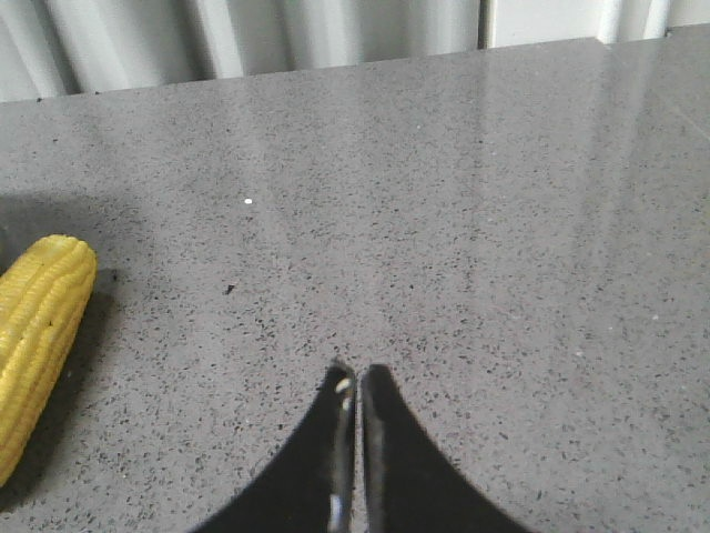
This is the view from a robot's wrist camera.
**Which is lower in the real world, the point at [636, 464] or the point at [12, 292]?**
the point at [636, 464]

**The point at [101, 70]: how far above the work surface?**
1.8 centimeters

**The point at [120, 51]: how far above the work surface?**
3.7 centimeters

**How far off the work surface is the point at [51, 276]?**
3.9 centimeters

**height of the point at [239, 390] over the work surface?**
0.0 centimeters

